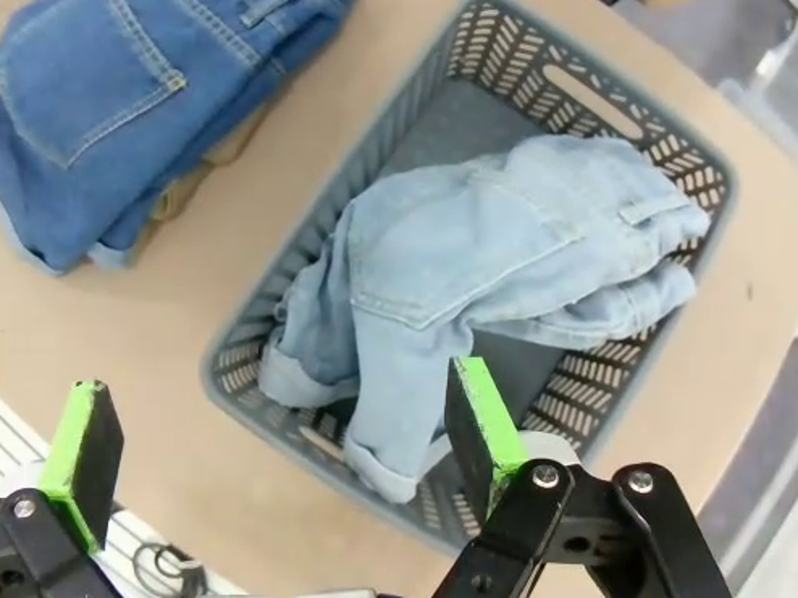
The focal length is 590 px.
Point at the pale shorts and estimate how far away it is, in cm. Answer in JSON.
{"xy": [498, 249], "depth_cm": 30.0}
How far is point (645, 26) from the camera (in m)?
1.434
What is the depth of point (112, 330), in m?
0.430
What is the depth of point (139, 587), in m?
0.534
